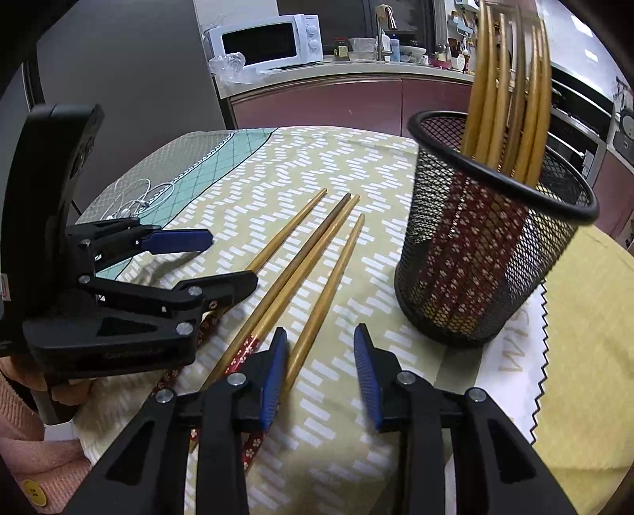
Point 248,173 is how far from the camera? A rough figure will do. Don't use digits. Answer: twenty-six centimetres
Checking: how far is point 375,200 from point 339,346? A rough figure will do. Don't use digits. Answer: thirteen centimetres
Is the distance from the camera to point 339,346 greater than the distance to point 172,399? (Y/N) Answer: Y
Distance of point 181,289 from the lens? A rough figure will do. Don't use digits. Answer: eleven centimetres
Of the two, point 329,464 and point 222,267, which one is farther back? Answer: point 222,267
Give me the range from the camera to point 375,200. A rough figure will do. Don't use digits. Answer: twenty centimetres
How far is it from point 222,267 over to point 248,173? A rough figure will do. Don't use digits. Answer: fourteen centimetres
Any idea how far point 181,289 is from point 329,464? A rough figure will do. Don't use digits. Answer: eleven centimetres
